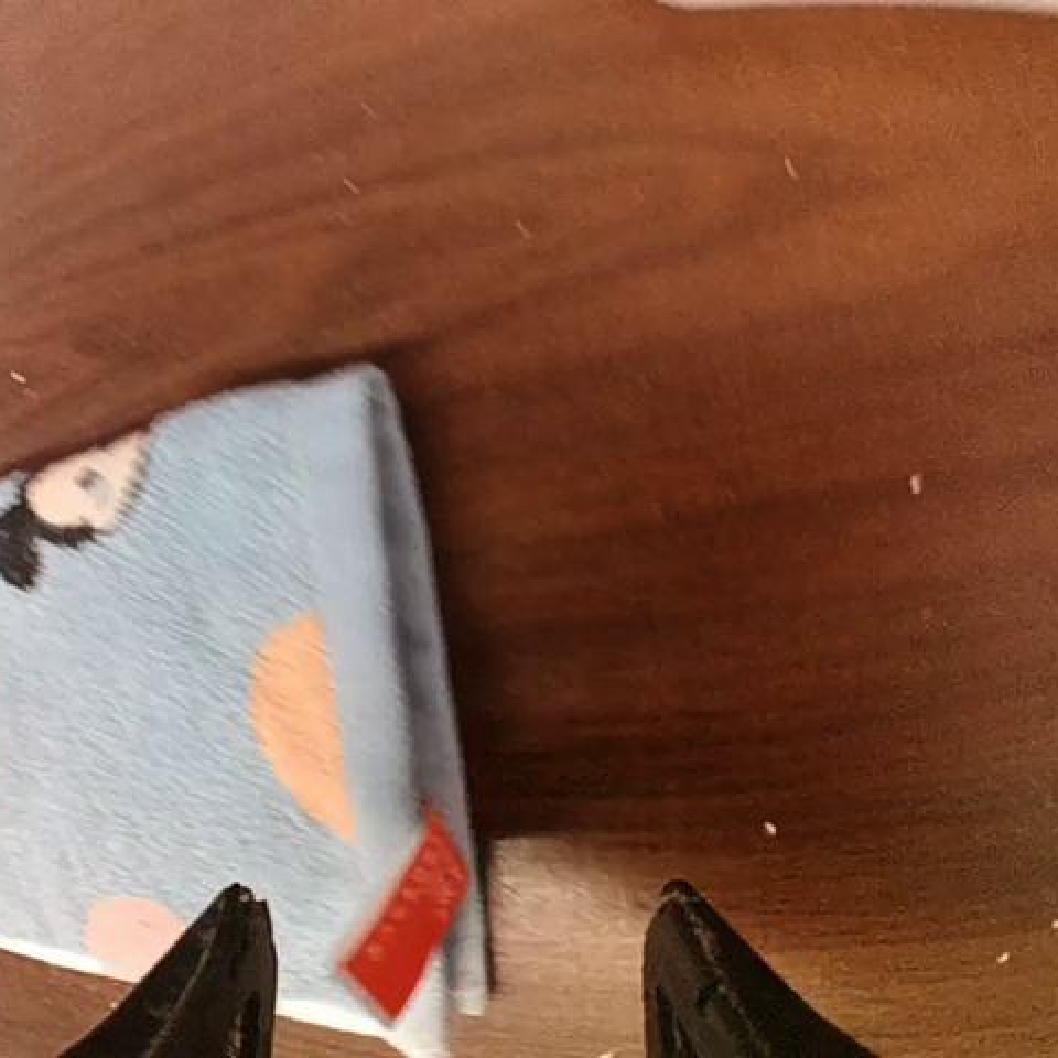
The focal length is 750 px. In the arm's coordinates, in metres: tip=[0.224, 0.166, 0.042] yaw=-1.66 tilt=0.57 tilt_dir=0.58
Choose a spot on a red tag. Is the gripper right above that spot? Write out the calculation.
Red tag: at (384, 964)
Spot straight below the gripper: (527, 836)
Gap right in the image ≈ -0.011 m
Gap up in the image ≈ -0.009 m
Image right, in the arm's axes = (cos(yaw), sin(yaw)) = (cos(-1.66), sin(-1.66)) = (-0.089, -0.996)
Image up, in the arm's axes = (-sin(yaw), cos(yaw)) = (0.996, -0.089)
Move = gap right × image right + gap up × image up = -0.011 × (-0.089, -0.996) + (-0.009) × (0.996, -0.089) = (-0.008, 0.012) m
New position = tip + move = (0.224, 0.166) + (-0.008, 0.012) = (0.216, 0.178) m
Distance to move = √((-0.008)² + 0.012²) = 0.014 m
Lined up (within 0.02 m)? 0.014 < 0.02, so yes
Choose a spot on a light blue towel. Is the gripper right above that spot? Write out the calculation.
Light blue towel: at (135, 677)
Spot straight below the gripper: (527, 836)
Gap right in the image ≈ -0.080 m
Gap up in the image ≈ 0.026 m
Image right, in the arm's axes = (cos(yaw), sin(yaw)) = (cos(-1.66), sin(-1.66)) = (-0.089, -0.996)
Image up, in the arm's axes = (-sin(yaw), cos(yaw)) = (0.996, -0.089)
Move = gap right × image right + gap up × image up = -0.080 × (-0.089, -0.996) + 0.026 × (0.996, -0.089) = (0.033, 0.077) m
New position = tip + move = (0.224, 0.166) + (0.033, 0.077) = (0.257, 0.243) m
Distance to move = √(0.033² + 0.077²) = 0.084 m
Lined up (within 0.02 m)? 0.084 ≥ 0.02, so no
